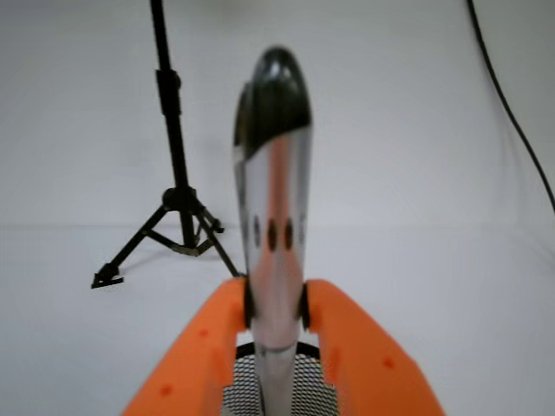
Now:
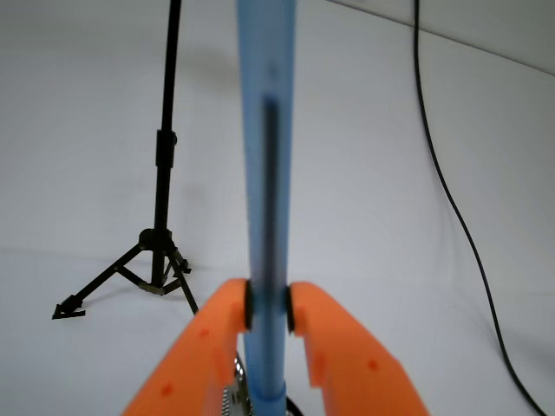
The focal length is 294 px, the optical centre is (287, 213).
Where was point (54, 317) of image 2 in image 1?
[93, 286]
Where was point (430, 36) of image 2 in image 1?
out of view
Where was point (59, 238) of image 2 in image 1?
[89, 209]
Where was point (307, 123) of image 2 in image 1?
[332, 45]
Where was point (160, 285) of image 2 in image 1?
[193, 246]
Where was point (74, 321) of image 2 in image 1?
[113, 288]
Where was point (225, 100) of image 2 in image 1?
[232, 31]
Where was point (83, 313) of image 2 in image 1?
[121, 280]
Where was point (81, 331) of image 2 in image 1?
[121, 297]
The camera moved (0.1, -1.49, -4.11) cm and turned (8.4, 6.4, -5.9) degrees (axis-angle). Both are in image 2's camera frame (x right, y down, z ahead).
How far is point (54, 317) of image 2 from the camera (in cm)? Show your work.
Match in image 1: (93, 286)
Lens distortion: small
Corrected for the turn = (93, 286) rotated by (-8.4, -6.4, 5.9) degrees = (21, 317)
Shift in x = 21 - 54 = -33 px
Pixels from centre = 21 - 287 = -266 px
Depth = (focal length * move right - pixels from centre * move ahead) / shift = (294 * 0.1 - (-266) * (-4.11)) / (-33) = (29.4 - 1093.26) / (-33) = -1063.86 / (-33) = 32.2 cm
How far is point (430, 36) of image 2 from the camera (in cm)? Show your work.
Match in image 1: out of view, so can't triangulate
Estimated depth ≈ 45.3 cm
